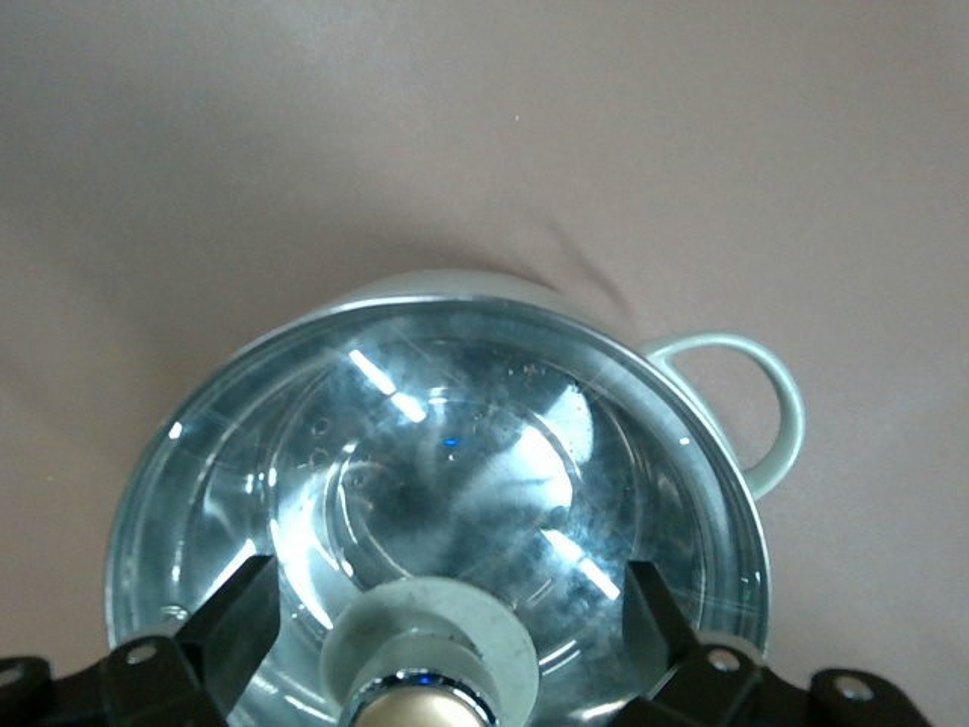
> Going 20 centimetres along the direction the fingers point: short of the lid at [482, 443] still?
No
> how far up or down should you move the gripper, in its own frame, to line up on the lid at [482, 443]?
Up: 2.6 centimetres
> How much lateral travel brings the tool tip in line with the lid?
Right: 0.7 centimetres
